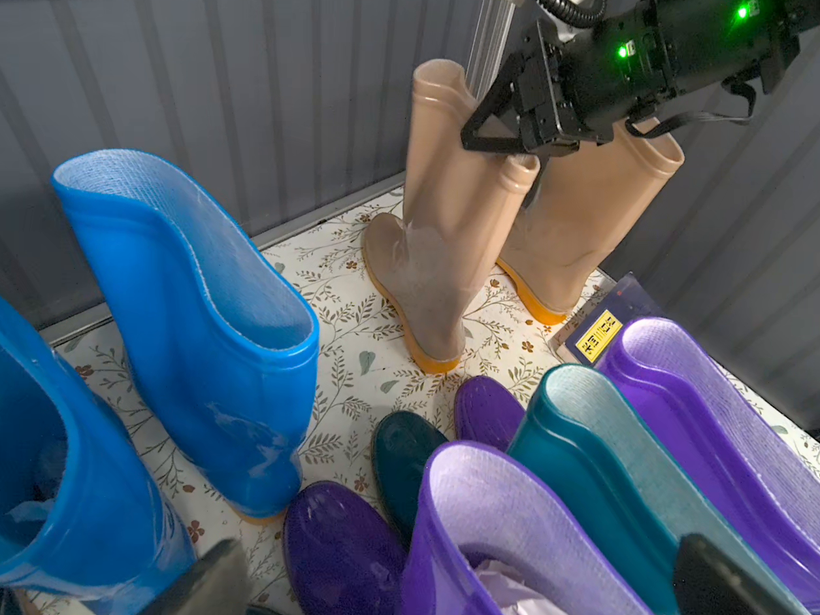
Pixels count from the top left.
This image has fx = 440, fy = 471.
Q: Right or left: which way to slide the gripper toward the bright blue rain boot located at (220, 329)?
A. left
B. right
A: A
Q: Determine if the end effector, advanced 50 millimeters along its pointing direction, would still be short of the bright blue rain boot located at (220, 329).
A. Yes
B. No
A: A
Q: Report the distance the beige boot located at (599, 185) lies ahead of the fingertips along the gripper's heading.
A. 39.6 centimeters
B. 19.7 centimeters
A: A
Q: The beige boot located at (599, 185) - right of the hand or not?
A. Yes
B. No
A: A
